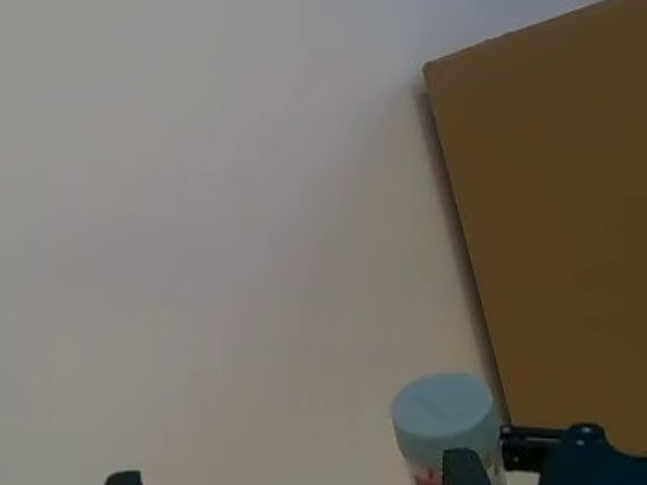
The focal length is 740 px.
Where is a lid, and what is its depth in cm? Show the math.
Pixel: (448, 411)
Opposite edges: (396, 432), (496, 403)
Apparent span = √((496 - 396)² + (432 - 403)²) = 104 px
Actual span ≈ 5.0 cm
Depth = focal length · actual span / apparent span = 740 · 5.0 / 104 = 35.6 cm
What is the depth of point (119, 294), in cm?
56.0
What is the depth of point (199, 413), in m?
0.604
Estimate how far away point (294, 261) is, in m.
0.701
